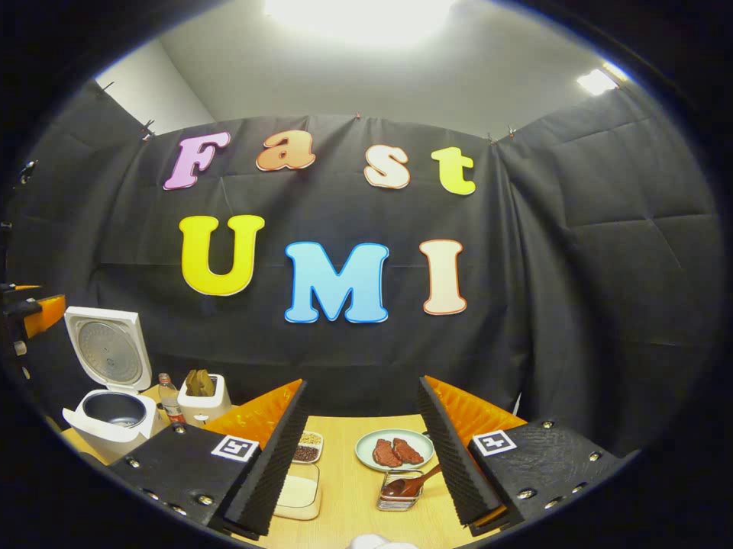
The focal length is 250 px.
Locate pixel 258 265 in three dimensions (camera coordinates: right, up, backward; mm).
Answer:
(-354, 34, -752)

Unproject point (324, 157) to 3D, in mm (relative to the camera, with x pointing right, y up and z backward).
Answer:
(-158, 520, -851)

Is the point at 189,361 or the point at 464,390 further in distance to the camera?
the point at 464,390

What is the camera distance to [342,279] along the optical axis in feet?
2.62

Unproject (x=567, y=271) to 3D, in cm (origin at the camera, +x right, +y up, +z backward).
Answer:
(72.6, 1.6, -66.5)

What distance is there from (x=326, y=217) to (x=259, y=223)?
0.758 feet

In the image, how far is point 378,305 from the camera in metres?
0.81

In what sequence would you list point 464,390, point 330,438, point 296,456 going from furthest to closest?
point 464,390
point 330,438
point 296,456

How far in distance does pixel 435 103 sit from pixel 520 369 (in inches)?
87.70

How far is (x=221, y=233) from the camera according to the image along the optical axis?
2.427 ft

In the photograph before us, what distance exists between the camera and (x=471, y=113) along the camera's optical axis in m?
1.56

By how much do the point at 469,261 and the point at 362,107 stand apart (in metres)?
1.88

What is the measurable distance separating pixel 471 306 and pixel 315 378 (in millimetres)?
620

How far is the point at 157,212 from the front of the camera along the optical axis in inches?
27.24

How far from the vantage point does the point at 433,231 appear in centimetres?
88.4

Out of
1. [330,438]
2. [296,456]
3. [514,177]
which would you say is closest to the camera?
[296,456]

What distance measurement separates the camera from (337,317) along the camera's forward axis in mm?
778

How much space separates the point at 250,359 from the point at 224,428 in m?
0.75

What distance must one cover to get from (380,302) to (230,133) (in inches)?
41.13

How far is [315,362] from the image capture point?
0.74m

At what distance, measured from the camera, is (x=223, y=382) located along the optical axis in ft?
1.72

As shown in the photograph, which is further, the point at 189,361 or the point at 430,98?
the point at 430,98

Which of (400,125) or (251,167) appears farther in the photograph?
(400,125)
